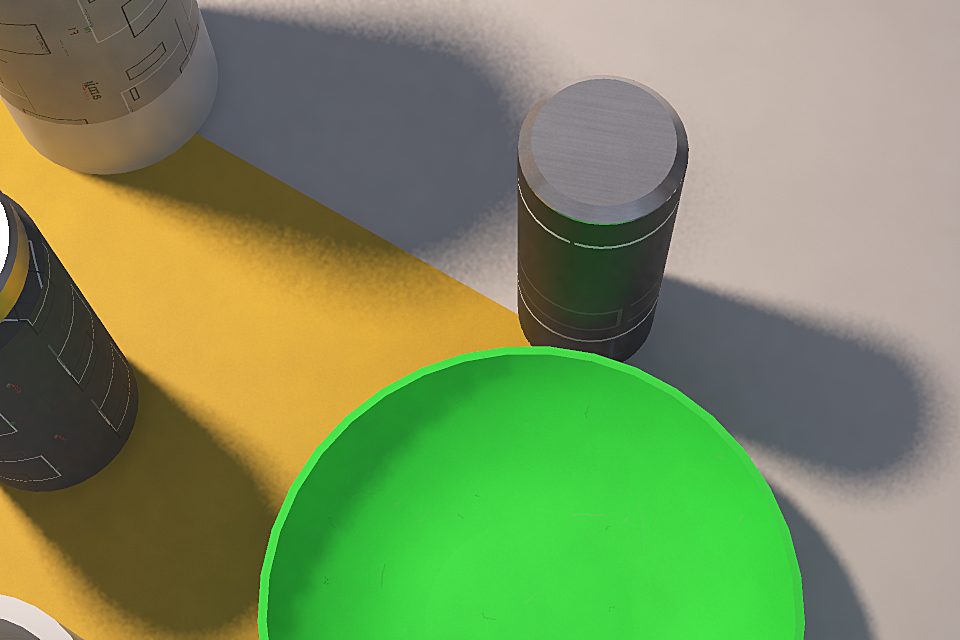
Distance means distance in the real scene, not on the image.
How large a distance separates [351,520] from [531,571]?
68 mm

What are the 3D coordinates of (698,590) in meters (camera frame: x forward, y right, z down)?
(0.514, 0.078, 0.096)

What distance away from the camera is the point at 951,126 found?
0.601 m

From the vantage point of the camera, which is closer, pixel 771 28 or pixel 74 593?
pixel 74 593

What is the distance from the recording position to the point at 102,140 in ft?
1.885

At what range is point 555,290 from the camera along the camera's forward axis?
0.495m

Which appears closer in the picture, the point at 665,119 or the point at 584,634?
the point at 665,119

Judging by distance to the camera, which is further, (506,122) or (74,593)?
(506,122)

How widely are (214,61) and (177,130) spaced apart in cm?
3.8

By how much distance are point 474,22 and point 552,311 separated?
0.172 m

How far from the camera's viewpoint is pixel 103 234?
1.931 ft

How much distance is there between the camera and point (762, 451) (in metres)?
0.547

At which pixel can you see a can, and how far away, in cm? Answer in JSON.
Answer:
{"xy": [596, 213], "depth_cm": 43.9}

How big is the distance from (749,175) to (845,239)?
47mm

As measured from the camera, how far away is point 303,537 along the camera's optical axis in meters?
0.504

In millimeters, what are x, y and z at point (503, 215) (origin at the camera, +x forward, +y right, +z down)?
(589, 10, -43)

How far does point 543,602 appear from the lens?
1.710ft

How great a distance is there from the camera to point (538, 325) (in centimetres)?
53.4
